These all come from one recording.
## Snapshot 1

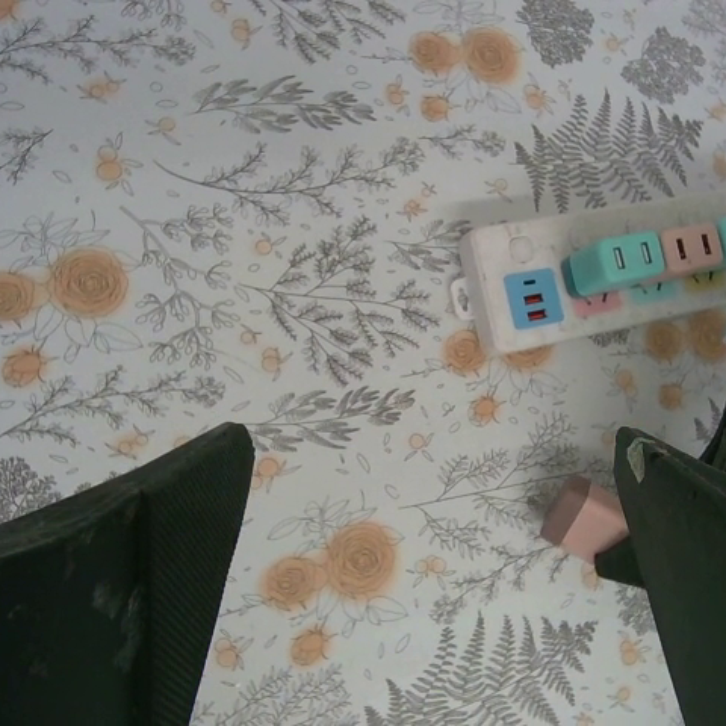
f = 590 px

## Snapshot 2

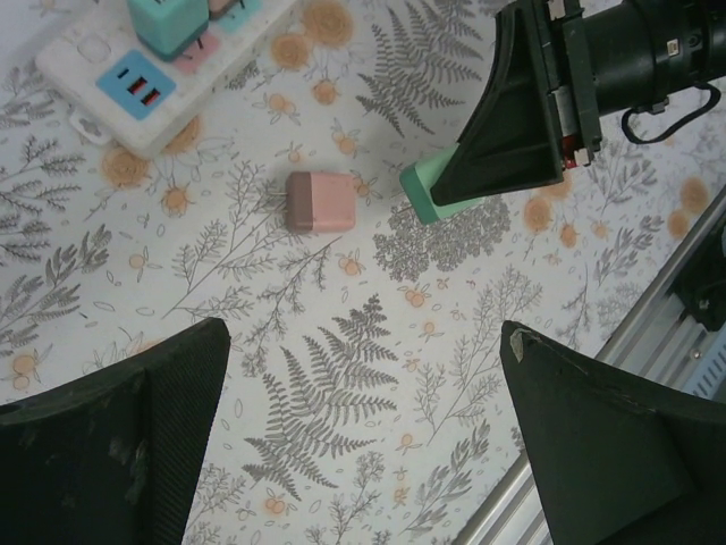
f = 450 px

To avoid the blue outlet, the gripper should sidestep right.
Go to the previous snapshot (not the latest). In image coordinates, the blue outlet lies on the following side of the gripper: right.
